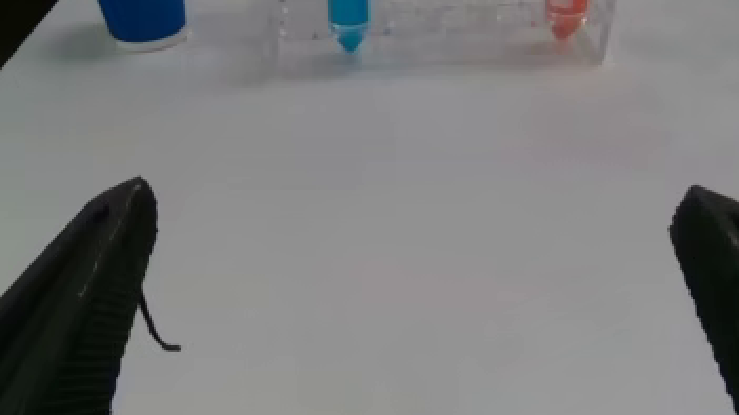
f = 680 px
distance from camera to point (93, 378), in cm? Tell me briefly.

Point (93, 378) has a depth from the camera of 8.8 centimetres.

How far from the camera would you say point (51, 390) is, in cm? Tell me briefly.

The distance between the lens and point (51, 390) is 7.7 centimetres.

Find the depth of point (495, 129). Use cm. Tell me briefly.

Point (495, 129) is at a depth of 41.5 centimetres.

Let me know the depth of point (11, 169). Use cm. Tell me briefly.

Point (11, 169) has a depth from the camera of 39.9 centimetres.

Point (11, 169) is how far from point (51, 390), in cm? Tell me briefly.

Going straight from point (51, 390) to point (11, 169) covers 36.9 centimetres.

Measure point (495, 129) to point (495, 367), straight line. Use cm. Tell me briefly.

Measured in 3D, the distance from point (495, 129) to point (495, 367) is 17.9 centimetres.

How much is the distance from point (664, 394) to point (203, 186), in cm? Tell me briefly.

A string stretched from point (664, 394) to point (203, 186) would measure 25.2 centimetres.

